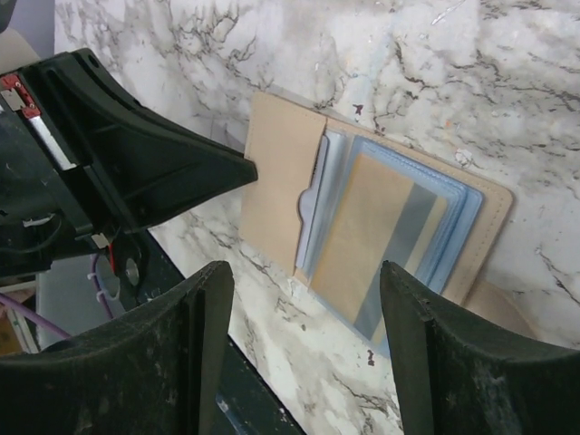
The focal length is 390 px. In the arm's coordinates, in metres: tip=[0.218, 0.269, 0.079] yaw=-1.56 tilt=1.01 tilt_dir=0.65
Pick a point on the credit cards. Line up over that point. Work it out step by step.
Credit cards: at (376, 236)
Going straight down, the gripper lands at: (399, 244)
Error right in the image ~ -0.014 m
Error up in the image ~ 0.003 m
Image right, in the arm's axes = (cos(yaw), sin(yaw)) = (cos(-1.56), sin(-1.56)) = (0.011, -1.000)
Image up, in the arm's axes = (-sin(yaw), cos(yaw)) = (1.000, 0.011)
Move = error right * image right + error up * image up = -0.014 * (0.011, -1.000) + 0.003 * (1.000, 0.011) = (0.003, 0.014) m
Goal = tip + move = (0.218, 0.269) + (0.003, 0.014) = (0.221, 0.283) m
Distance to move = sqrt(0.003**2 + 0.014**2) = 0.014 m
Lined up already (within 0.02 m)? 0.014 < 0.02, so yes
